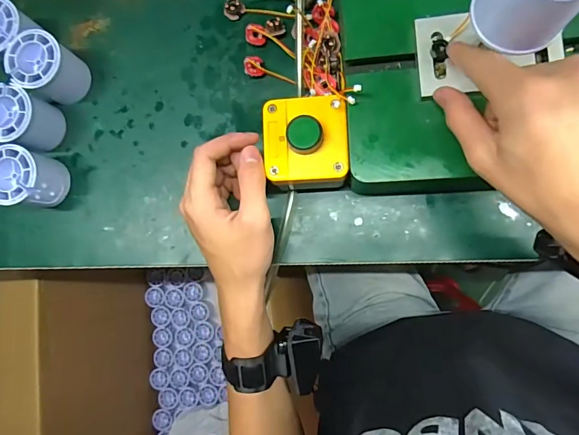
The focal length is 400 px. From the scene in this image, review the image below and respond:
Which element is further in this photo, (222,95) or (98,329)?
(98,329)

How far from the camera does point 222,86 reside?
0.394 m

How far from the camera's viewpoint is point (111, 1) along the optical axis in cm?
41.8

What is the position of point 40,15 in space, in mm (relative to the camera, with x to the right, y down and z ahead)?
(-273, -222, 432)

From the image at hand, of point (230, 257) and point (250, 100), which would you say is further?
point (250, 100)

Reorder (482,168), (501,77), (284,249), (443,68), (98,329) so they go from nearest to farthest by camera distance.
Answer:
(501,77), (482,168), (443,68), (284,249), (98,329)

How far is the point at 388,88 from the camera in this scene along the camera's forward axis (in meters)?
0.307

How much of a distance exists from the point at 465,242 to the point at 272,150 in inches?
7.57

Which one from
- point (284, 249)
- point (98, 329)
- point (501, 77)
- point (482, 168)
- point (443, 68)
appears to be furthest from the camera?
point (98, 329)

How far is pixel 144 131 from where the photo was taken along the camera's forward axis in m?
0.403

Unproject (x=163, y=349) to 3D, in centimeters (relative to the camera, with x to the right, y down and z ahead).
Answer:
(-35.4, 37.2, 111.2)

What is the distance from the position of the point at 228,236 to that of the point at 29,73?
0.254 m

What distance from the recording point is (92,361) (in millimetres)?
875

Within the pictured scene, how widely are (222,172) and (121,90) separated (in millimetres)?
154

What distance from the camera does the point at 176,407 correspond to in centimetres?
109.5

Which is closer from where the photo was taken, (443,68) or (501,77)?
(501,77)

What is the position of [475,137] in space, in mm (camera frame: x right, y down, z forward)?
(120, -52, 258)

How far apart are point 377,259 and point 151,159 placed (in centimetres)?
24.3

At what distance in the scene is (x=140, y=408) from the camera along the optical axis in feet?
3.331

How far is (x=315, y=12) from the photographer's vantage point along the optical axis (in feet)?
1.219

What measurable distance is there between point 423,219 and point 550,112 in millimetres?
166

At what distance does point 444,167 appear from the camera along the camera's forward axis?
11.80 inches

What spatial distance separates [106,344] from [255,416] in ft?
2.327
